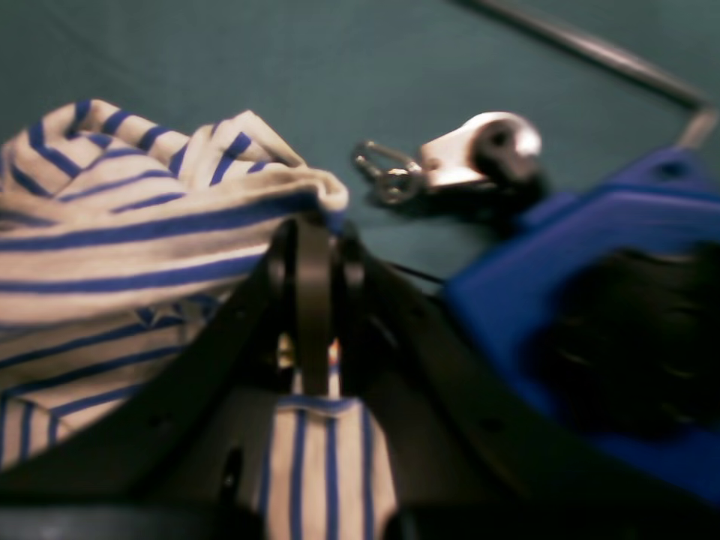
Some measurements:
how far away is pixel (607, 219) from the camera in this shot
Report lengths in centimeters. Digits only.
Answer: 15
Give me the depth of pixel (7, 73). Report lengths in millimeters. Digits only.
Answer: 222
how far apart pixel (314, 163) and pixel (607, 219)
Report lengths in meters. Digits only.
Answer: 0.12
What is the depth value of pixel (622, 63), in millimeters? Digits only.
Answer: 180
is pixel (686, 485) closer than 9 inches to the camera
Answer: yes
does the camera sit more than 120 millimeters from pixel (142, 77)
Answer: yes
